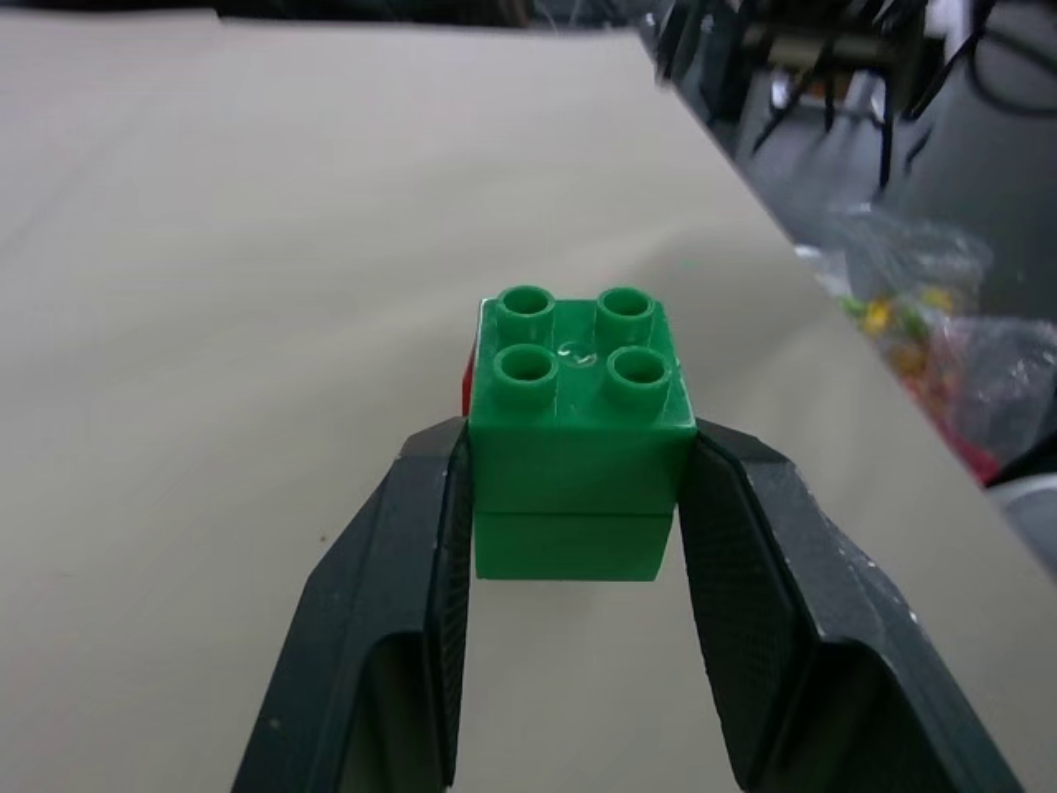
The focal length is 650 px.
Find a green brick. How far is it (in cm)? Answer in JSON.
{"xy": [582, 413], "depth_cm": 9.5}
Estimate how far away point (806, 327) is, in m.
0.308
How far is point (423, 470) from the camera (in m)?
0.080
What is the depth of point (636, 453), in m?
0.096
